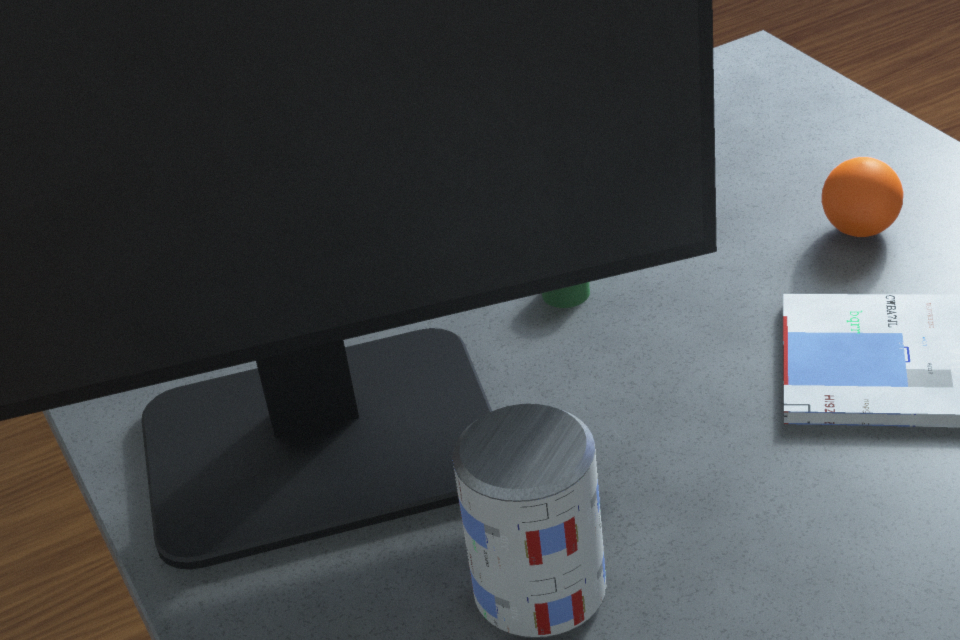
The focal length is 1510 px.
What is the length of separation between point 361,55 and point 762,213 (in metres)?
0.418

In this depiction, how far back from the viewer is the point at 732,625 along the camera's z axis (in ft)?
2.664

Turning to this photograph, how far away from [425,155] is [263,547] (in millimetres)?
249

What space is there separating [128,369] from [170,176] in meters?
0.131

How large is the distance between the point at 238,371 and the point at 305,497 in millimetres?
156

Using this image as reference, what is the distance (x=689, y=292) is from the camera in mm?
1056

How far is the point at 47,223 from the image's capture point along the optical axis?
2.712 ft

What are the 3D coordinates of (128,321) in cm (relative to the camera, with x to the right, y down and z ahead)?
(-20.3, 0.1, 87.5)

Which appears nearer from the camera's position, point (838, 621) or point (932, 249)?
point (838, 621)

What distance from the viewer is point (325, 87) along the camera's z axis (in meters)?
0.822

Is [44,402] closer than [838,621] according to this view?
No

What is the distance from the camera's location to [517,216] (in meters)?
0.900

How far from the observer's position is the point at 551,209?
2.962 ft

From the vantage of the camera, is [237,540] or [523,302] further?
[523,302]

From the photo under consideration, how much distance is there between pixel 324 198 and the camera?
2.823 feet

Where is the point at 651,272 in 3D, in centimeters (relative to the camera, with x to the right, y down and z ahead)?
(12.3, -3.4, 108.0)

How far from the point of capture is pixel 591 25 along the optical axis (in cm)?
84.0
